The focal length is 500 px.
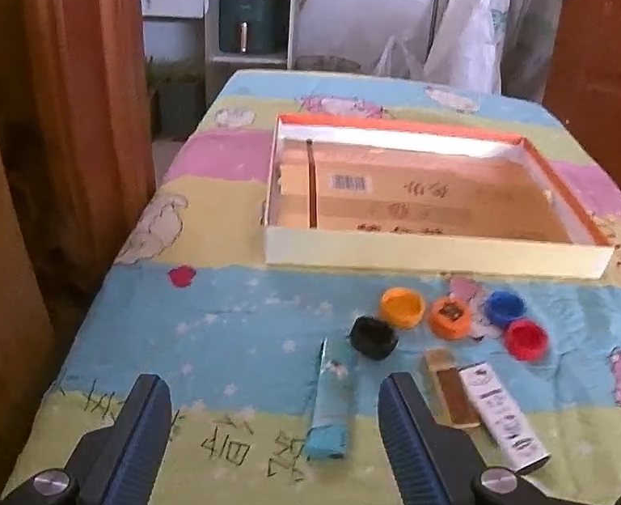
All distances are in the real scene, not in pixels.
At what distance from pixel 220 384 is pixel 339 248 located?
5.48 inches

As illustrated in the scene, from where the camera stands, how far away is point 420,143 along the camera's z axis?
555 millimetres

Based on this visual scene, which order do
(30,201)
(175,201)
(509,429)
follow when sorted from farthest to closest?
1. (175,201)
2. (30,201)
3. (509,429)

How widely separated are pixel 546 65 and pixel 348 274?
1.600 meters

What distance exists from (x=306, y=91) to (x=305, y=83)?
3.8 cm

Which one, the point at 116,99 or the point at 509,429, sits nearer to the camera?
the point at 509,429

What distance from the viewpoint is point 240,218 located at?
0.417 m

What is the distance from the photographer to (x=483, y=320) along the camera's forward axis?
0.341 m

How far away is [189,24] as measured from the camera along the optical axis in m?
1.916

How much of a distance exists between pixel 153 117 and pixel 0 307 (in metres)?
1.904

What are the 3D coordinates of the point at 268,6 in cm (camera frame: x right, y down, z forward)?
(-15.0, -95.6, 175.7)

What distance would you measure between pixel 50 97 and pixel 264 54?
1.720m

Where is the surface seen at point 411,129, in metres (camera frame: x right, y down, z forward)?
(0.116, -0.140, 0.548)

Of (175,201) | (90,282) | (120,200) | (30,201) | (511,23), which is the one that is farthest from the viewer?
(511,23)

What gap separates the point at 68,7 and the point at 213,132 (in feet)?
0.994

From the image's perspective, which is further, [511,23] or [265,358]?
[511,23]

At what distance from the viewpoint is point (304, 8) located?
2036mm

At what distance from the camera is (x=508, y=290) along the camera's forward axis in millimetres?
369

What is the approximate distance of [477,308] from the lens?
0.350 m

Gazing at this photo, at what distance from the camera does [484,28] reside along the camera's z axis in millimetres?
1457

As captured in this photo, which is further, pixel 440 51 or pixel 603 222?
pixel 440 51

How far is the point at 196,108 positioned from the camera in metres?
1.960

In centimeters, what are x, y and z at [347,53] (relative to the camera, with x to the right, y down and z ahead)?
(17.9, -91.7, 217.0)
